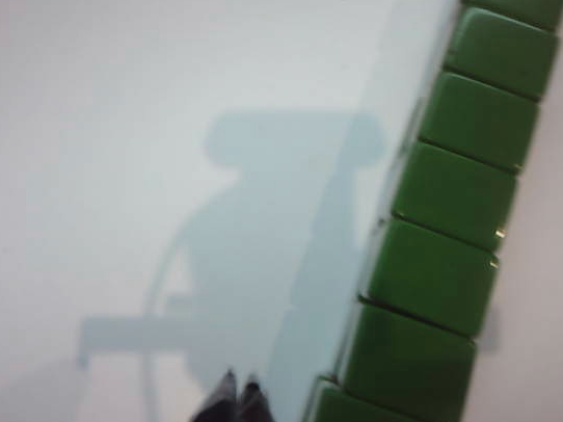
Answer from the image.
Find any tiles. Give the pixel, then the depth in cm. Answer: (457, 194), 18.6 centimetres
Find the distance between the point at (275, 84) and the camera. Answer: 24.5 centimetres, roughly.
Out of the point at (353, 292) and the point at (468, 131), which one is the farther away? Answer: That's the point at (353, 292).
